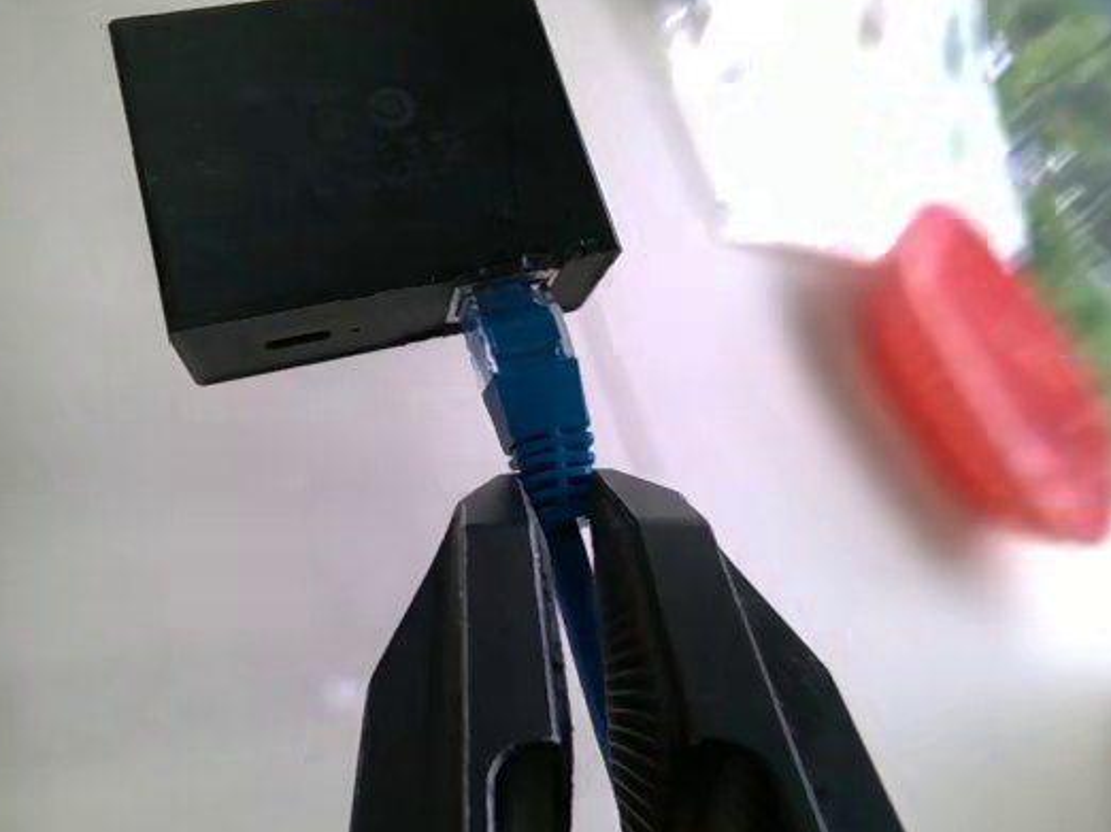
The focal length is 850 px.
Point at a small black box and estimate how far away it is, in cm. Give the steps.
Pixel: (360, 154)
Edges: (146, 205), (572, 123)
Size in pixels = √((572 − 146)² + (205 − 123)²) = 434 px
Physical size ≈ 5.2 cm
Distance from the camera = focal length × physical size ÷ size in pixels = 850 × 5.2 ÷ 434 = 10.2 cm
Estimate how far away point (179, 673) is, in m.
0.147
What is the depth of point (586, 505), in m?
0.094
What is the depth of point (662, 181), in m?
0.289
